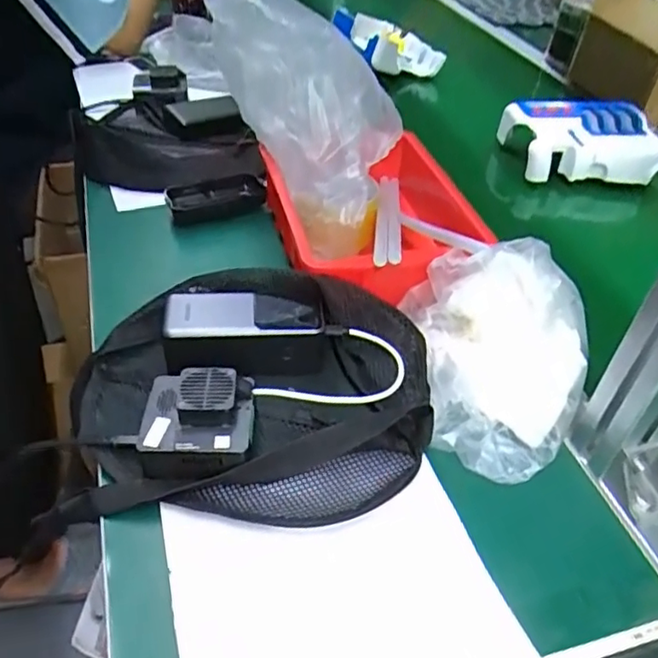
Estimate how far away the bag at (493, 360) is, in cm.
49.3
